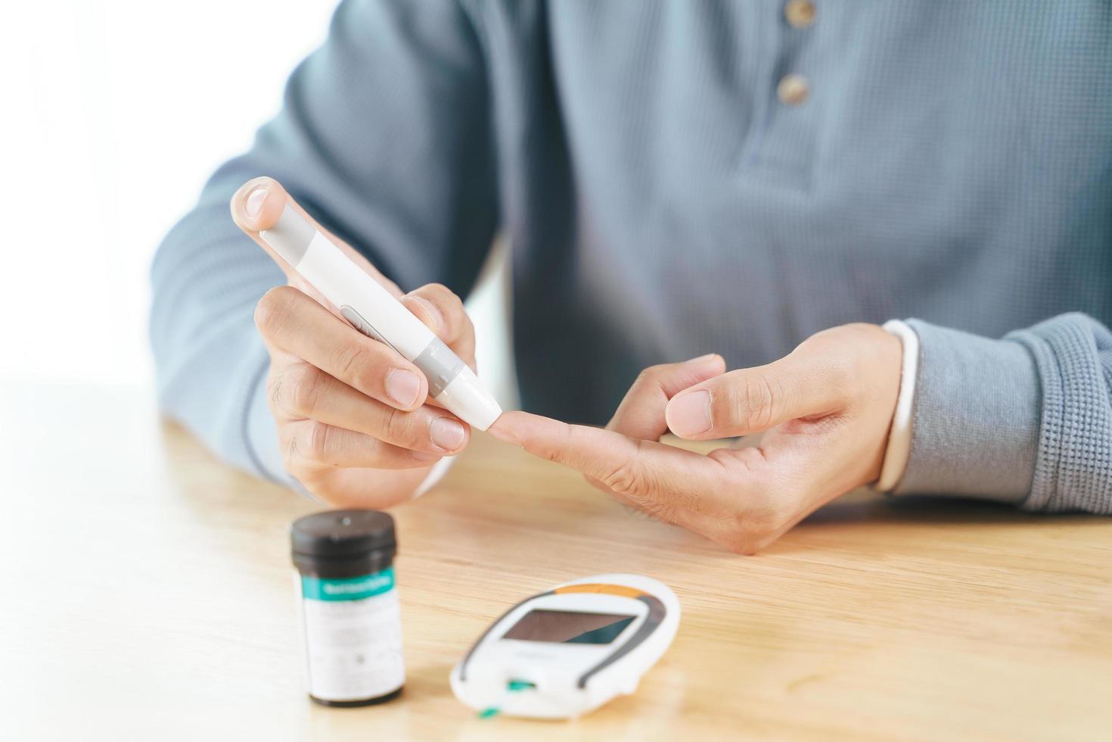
Which is largest, the black bottle cap or the white lancet device at <381, 317>? The white lancet device.
will need to grip the test strip bottle, how wide is it
No need to be exact. About 29 mm.
how wide would u say the white lancet device at <381, 317> is
No need to be exact. About 16 mm.
The test strip bottle is how far from the camera? No need to be exact. About 432 mm.
Which object, the black bottle cap or the white lancet device at <381, 317>, has more distance to the camera? The white lancet device.
